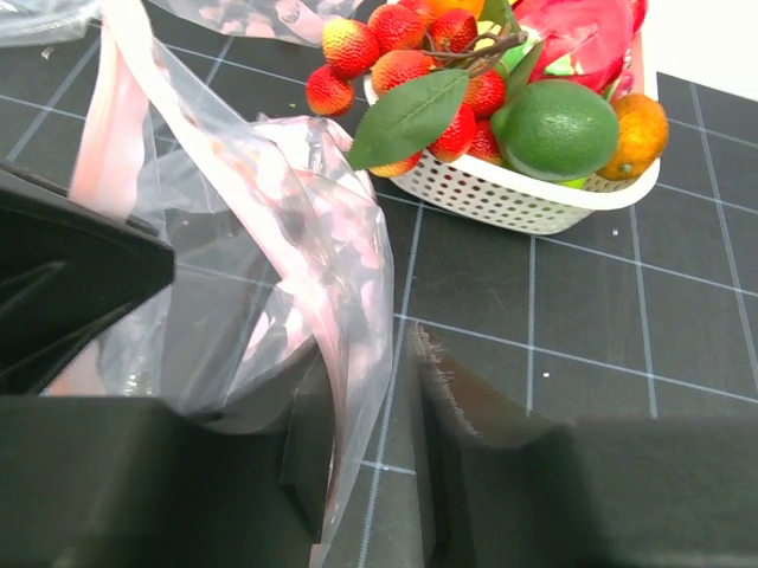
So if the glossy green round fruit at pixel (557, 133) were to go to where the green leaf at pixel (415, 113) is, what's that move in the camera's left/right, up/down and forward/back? 3.5 inches left, 0.3 inches up, 0.4 inches back
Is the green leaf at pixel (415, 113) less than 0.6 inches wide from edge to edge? no
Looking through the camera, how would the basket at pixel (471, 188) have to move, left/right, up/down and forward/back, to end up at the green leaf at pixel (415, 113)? 1.9 inches left, 1.2 inches up, 2.9 inches back
